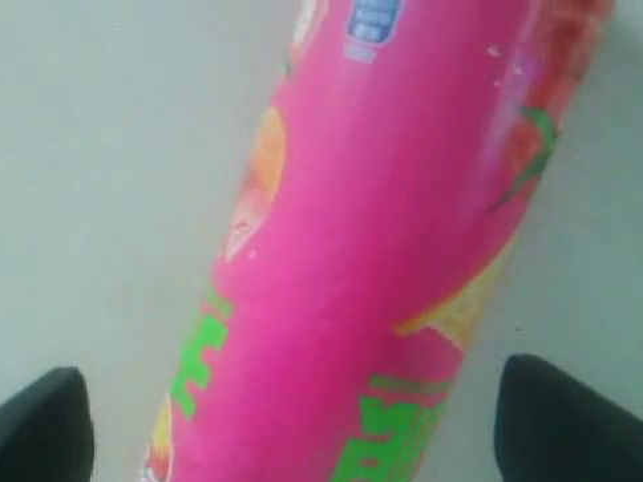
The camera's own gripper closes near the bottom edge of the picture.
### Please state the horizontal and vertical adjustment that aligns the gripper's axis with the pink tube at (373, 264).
1.3 cm to the right / 3.5 cm up

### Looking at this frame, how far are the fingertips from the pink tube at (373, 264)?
about 3.9 cm

